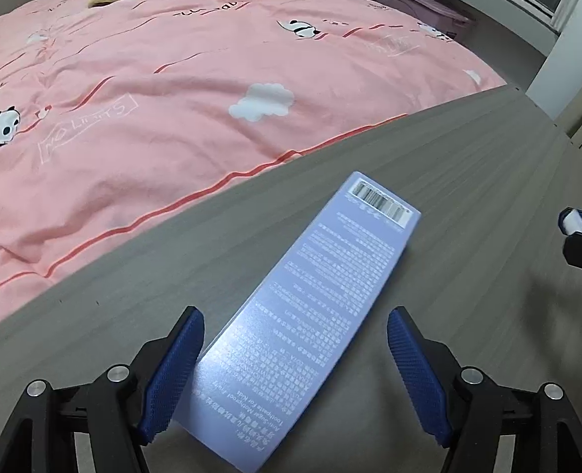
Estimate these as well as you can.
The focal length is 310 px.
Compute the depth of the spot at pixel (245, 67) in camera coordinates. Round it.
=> 0.37 metres
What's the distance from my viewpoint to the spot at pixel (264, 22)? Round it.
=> 0.48 metres
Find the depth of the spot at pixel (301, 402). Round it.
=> 0.10 metres
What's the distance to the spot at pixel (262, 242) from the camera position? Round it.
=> 0.17 metres
